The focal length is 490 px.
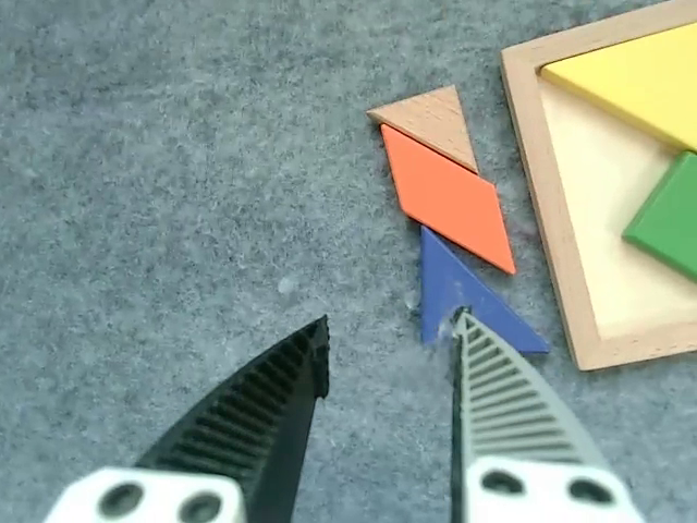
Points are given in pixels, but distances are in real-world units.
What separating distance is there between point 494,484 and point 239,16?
199 mm

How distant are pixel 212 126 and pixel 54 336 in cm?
11.8

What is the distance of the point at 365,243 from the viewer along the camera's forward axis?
198mm

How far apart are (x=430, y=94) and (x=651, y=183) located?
0.284 feet

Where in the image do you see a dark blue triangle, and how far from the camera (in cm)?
[469, 300], 18.4 cm

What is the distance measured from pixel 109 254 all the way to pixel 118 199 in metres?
0.024

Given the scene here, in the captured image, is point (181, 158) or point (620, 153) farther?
point (181, 158)

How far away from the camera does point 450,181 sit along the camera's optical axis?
0.604 ft

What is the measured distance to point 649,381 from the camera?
0.600 feet

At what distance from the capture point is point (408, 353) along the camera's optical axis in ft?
0.646

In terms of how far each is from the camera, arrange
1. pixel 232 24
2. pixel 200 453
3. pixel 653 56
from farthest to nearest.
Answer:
1. pixel 232 24
2. pixel 653 56
3. pixel 200 453

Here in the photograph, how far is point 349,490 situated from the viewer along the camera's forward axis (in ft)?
0.664

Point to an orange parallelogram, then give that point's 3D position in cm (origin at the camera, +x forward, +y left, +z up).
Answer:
[449,197], at (18.4, -3.7, 2.4)

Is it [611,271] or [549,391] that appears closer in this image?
[549,391]

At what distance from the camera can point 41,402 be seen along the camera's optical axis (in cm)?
22.4

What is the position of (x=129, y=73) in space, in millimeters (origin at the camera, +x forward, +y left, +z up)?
(214, 95, 81)

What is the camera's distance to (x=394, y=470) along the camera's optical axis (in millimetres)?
199

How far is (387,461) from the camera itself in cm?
20.0

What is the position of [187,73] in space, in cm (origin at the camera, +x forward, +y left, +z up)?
(20.9, 6.9, 7.9)

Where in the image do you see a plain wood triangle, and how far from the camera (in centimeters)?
(435, 121), 18.5 centimeters
